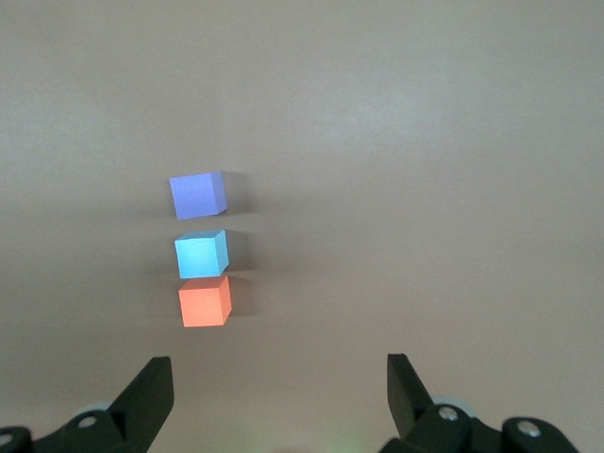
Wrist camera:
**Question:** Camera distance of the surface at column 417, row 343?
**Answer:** 620 millimetres.

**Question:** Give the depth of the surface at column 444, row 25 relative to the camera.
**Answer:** 516 millimetres.

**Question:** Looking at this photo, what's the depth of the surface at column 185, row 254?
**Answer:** 538 millimetres.

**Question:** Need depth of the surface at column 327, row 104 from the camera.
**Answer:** 543 millimetres.

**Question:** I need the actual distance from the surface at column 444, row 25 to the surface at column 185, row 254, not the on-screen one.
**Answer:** 498 millimetres.

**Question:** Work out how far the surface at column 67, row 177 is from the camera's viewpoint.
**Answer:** 579 millimetres.

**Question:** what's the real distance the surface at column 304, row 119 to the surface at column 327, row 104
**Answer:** 41 millimetres.

